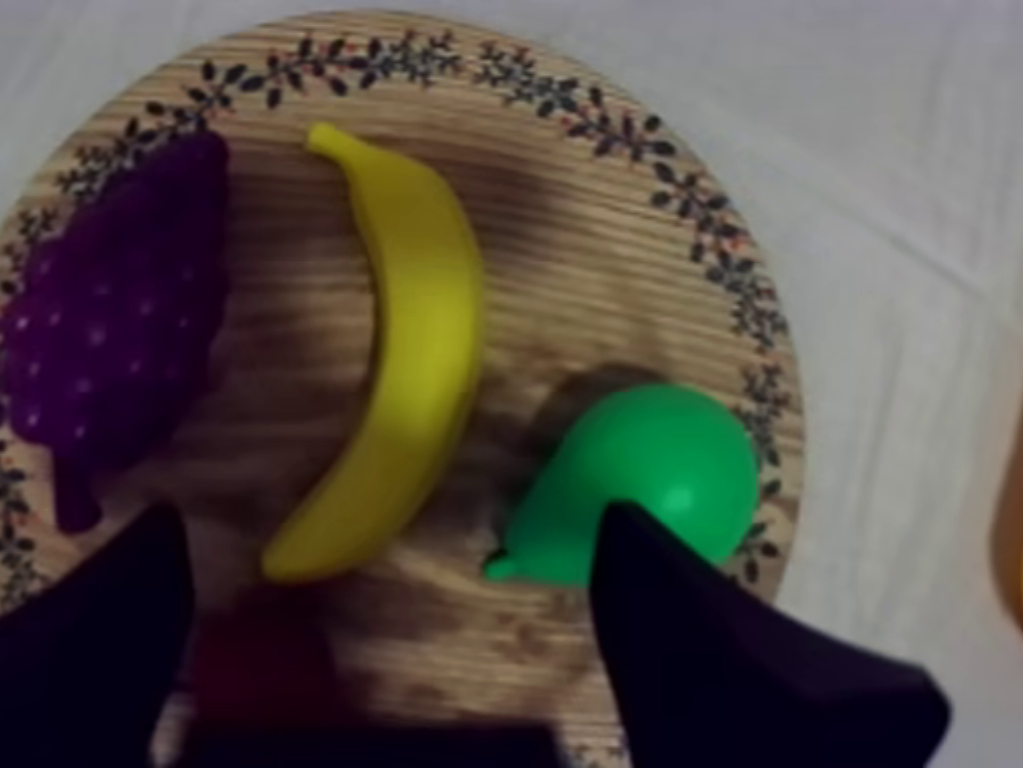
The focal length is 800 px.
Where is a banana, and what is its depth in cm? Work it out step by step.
Location: (368, 495)
Edges: (360, 561), (403, 155)
Size in the image = sqrt((403 - 360)**2 + (561 - 155)**2) = 408 px
Physical size ~ 12.8 cm
Depth = focal length * physical size / size in the image = 800 * 12.8 / 408 = 25.1 cm
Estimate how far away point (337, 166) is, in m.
0.264
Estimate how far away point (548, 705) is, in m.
0.263
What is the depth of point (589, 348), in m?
0.269
